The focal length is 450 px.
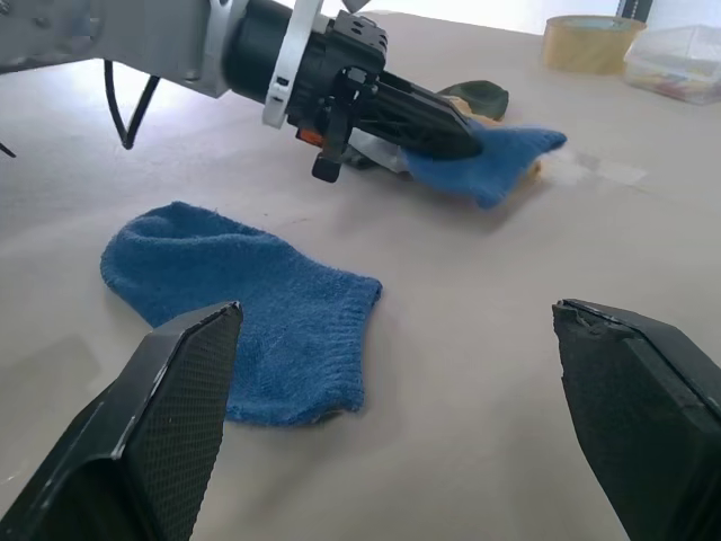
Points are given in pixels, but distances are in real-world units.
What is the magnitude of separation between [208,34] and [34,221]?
0.576 feet

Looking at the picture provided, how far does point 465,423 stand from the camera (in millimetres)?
156

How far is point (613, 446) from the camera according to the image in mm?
74

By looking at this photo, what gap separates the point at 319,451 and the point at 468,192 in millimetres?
156

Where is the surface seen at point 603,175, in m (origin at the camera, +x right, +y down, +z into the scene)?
(0.173, -0.065, 0.306)

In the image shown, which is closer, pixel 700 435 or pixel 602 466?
pixel 700 435

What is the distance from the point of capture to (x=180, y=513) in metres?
0.067

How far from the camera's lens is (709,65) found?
429 millimetres

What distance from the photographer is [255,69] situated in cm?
21.8

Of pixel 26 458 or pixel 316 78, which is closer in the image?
pixel 26 458

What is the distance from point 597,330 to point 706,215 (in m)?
0.248

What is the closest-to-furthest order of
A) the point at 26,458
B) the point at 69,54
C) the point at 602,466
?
the point at 602,466, the point at 26,458, the point at 69,54

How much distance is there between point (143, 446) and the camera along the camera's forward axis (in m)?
0.058

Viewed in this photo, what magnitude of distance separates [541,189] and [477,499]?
0.222m

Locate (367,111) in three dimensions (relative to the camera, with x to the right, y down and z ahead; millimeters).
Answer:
(7, -84, 235)

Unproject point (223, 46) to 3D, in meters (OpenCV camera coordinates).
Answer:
(-0.063, -0.107, 0.212)

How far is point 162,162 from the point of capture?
0.342m

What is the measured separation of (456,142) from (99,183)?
253 mm

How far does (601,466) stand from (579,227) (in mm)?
208

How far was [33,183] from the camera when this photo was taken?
0.324 meters

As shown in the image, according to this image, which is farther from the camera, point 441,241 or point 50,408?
point 441,241

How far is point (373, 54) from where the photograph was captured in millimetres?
216

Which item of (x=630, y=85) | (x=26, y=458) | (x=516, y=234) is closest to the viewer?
(x=26, y=458)
